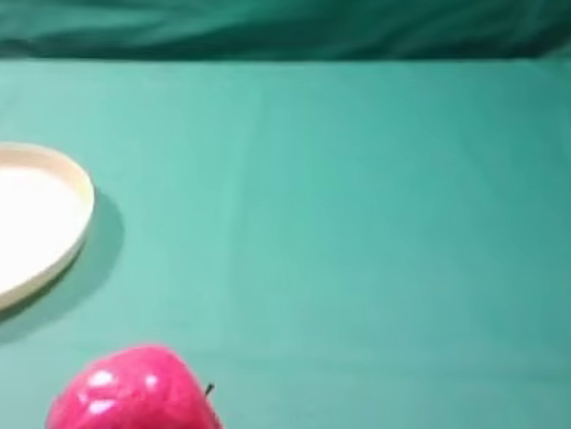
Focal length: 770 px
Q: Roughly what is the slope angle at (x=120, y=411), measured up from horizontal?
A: About 22 degrees.
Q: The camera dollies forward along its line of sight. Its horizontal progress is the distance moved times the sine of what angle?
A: About 53 degrees.
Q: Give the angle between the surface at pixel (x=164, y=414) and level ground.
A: About 35 degrees.
